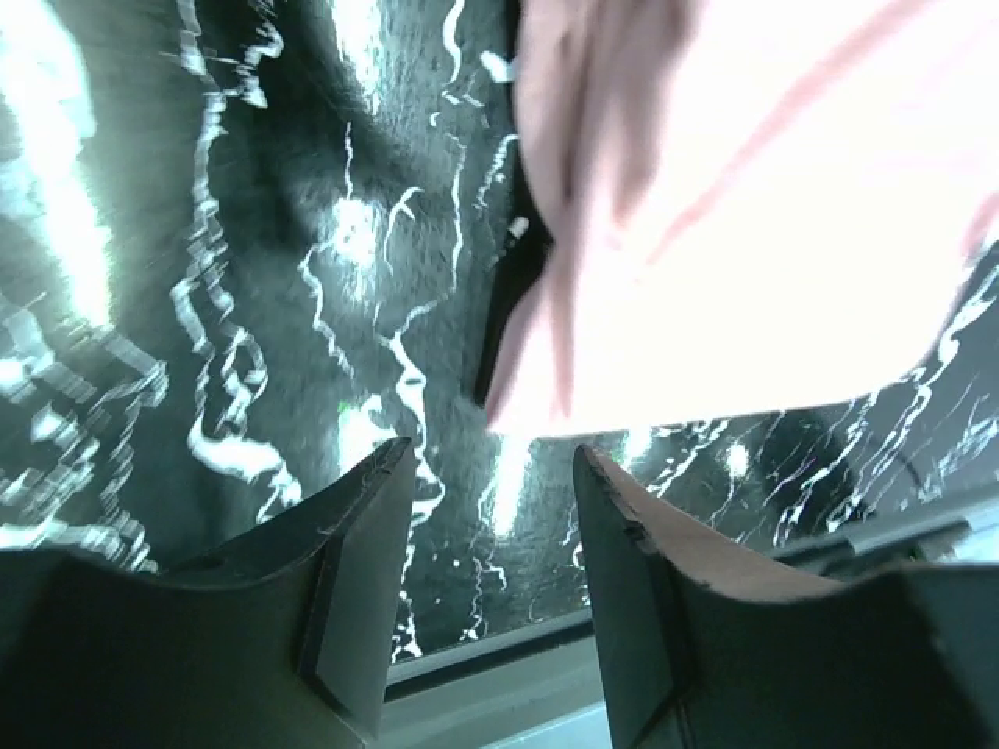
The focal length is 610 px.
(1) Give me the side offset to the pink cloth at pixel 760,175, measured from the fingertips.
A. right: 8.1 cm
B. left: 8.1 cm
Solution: A. right: 8.1 cm
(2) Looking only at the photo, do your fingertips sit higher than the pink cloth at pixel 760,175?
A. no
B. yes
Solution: A. no
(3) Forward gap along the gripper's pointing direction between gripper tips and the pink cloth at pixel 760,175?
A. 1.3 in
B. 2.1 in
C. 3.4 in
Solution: C. 3.4 in
